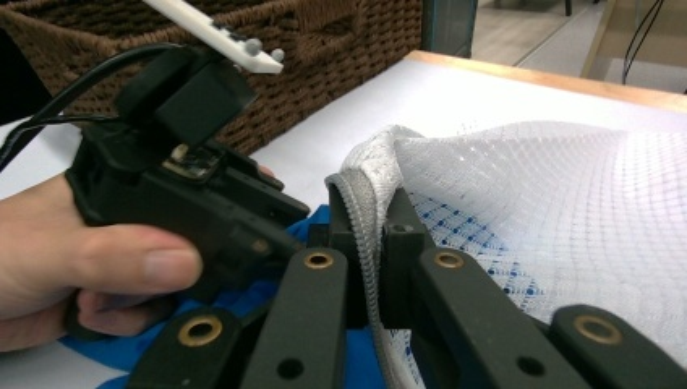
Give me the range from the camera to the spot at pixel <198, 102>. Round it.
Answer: 14 cm
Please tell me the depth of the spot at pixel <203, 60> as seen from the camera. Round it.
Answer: 14 cm
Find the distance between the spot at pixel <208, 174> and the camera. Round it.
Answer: 16 cm
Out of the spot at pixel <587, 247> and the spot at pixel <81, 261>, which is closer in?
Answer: The spot at pixel <81, 261>
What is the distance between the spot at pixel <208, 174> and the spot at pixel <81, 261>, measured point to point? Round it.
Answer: 6 cm
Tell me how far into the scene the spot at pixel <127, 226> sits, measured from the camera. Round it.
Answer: 13 cm
